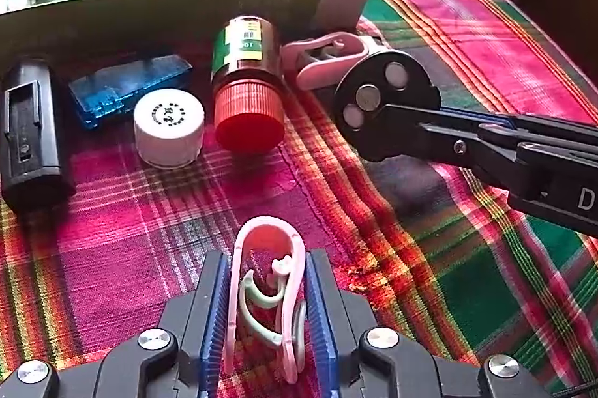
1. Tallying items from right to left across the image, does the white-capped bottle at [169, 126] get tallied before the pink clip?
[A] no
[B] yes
[A] no
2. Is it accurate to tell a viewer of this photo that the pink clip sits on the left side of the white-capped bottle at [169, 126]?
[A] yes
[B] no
[B] no
